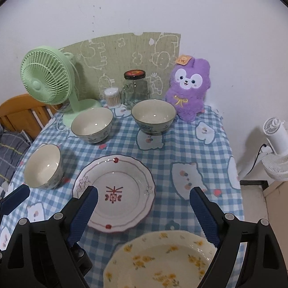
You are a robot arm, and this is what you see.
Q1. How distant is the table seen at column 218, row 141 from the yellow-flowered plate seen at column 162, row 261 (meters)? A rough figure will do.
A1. 0.34 m

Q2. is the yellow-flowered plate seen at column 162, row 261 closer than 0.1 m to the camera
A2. Nope

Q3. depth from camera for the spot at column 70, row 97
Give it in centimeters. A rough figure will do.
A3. 44 cm

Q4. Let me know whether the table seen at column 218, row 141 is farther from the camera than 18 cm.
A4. Yep

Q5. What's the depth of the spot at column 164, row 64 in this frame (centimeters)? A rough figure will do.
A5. 43 cm

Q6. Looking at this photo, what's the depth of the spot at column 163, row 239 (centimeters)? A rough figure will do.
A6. 18 cm

